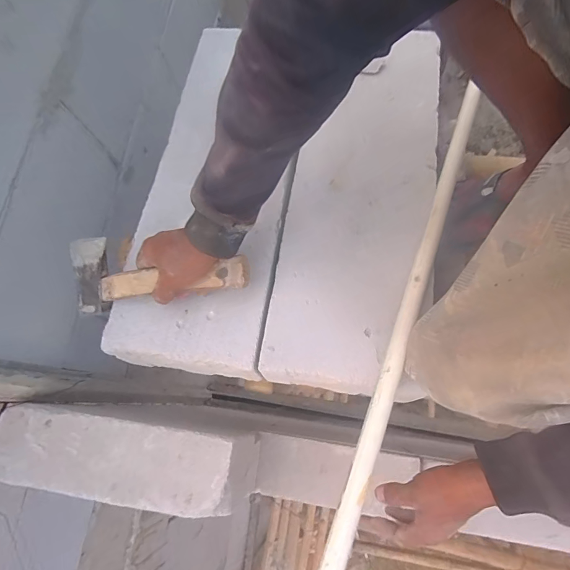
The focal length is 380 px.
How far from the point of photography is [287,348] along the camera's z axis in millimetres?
454

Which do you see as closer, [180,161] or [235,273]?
[235,273]

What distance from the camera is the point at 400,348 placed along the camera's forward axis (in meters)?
0.411

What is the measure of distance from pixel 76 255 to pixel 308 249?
296 mm

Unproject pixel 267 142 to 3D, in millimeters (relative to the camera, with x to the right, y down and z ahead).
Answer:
(-15, -123, 330)

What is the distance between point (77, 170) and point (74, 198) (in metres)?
0.048

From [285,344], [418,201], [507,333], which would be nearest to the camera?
[507,333]

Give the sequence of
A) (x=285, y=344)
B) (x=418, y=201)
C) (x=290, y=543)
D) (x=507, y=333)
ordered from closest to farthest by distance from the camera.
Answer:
(x=507, y=333)
(x=285, y=344)
(x=418, y=201)
(x=290, y=543)

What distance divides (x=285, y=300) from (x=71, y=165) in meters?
0.456

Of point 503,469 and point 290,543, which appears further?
point 290,543

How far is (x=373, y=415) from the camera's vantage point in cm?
38.2

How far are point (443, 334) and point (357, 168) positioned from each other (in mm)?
291

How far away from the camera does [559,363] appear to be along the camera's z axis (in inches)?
12.49

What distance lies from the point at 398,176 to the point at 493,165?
0.241 meters

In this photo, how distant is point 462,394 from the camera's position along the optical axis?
0.349 meters

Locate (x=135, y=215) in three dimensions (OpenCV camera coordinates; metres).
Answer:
(-0.312, -0.145, 0.801)

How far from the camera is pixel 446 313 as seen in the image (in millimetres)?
369

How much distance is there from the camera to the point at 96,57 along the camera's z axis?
733mm

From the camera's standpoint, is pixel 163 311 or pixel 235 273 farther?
pixel 163 311

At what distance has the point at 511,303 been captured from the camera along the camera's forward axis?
13.33 inches

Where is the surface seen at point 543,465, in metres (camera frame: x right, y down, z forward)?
(0.238, 0.166, 0.352)

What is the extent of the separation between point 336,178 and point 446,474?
0.392 meters

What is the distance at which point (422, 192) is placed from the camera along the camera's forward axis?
52.1 cm
